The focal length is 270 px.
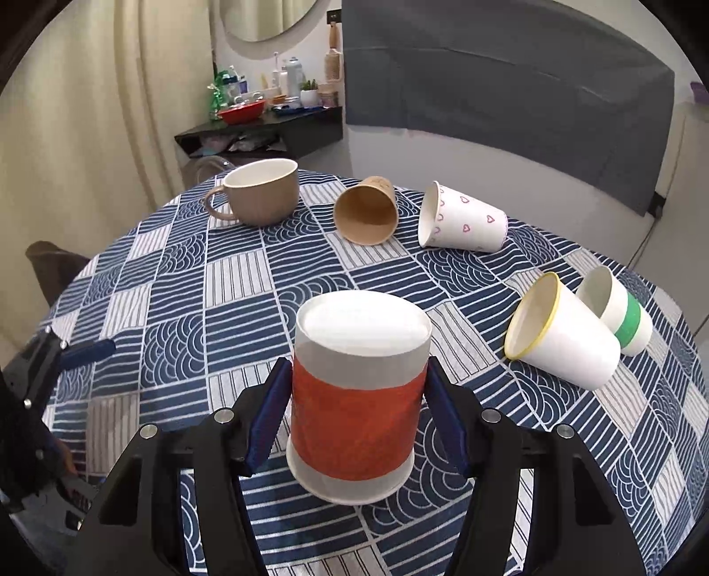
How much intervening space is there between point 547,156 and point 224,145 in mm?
1123

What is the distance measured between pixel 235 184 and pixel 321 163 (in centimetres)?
81.3

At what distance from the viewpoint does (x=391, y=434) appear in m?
0.100

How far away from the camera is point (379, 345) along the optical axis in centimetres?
8.8

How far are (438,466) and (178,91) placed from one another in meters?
1.355

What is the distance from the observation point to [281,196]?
11.94 inches

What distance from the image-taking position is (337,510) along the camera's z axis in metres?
0.124

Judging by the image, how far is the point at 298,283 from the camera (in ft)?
0.851

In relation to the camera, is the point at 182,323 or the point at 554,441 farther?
the point at 182,323

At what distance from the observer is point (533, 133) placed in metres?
0.581

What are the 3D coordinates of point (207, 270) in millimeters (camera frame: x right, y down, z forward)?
(-166, -28, 278)

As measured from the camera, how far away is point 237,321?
0.226 meters

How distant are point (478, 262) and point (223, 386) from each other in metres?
0.282

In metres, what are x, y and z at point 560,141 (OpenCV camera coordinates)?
(0.630, -0.466, 0.547)

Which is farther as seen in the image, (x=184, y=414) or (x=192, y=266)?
(x=192, y=266)

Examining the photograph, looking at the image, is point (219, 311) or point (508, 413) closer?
point (508, 413)

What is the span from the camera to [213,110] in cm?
88.4
